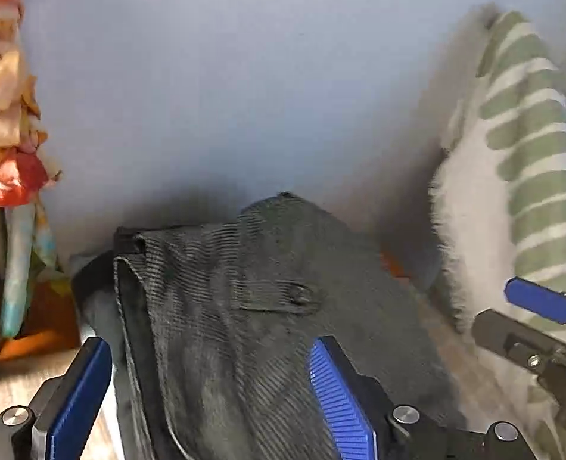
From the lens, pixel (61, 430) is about 2.4 inches away.
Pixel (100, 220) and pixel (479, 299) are 18.2 inches apart.
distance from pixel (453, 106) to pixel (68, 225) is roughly 19.6 inches
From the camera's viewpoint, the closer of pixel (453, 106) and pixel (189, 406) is pixel (189, 406).
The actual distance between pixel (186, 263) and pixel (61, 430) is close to 7.4 inches.
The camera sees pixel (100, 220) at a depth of 10.8 inches.
